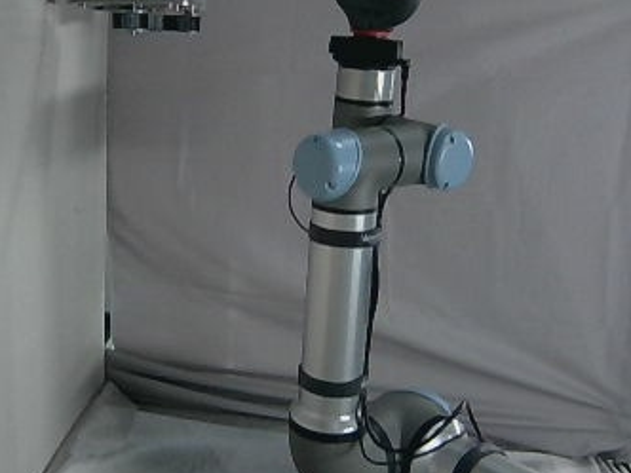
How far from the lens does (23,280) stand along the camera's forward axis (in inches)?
43.03

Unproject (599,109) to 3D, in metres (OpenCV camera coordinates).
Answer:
(0.458, -0.207, 1.459)

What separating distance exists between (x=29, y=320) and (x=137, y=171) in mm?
456

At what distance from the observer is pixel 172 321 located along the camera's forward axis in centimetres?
158.2

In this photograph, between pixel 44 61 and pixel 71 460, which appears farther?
pixel 71 460

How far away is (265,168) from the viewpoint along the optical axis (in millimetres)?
1505

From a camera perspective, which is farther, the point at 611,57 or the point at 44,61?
the point at 611,57

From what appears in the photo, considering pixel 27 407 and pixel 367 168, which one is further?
pixel 27 407

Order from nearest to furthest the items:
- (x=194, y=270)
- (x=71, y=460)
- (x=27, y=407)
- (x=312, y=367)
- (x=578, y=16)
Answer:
(x=312, y=367) → (x=27, y=407) → (x=71, y=460) → (x=578, y=16) → (x=194, y=270)

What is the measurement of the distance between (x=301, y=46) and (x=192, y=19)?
328 millimetres

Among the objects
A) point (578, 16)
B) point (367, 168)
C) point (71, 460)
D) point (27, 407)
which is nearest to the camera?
point (367, 168)

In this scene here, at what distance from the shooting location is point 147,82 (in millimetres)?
1485

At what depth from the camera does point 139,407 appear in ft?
5.12

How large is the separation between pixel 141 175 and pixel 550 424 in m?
0.84

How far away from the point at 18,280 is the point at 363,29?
532 mm

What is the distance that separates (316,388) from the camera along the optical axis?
3.467ft

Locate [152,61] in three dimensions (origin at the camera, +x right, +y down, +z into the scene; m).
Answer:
(-0.278, -0.300, 1.478)

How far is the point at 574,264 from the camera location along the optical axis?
1.51 m

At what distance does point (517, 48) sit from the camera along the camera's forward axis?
1451 millimetres

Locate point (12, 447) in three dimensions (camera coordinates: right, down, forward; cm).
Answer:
(-38.2, 26.6, 108.5)

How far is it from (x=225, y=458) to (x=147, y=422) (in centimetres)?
15.6

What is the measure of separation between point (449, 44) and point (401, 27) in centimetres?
8.3

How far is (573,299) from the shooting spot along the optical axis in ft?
5.00
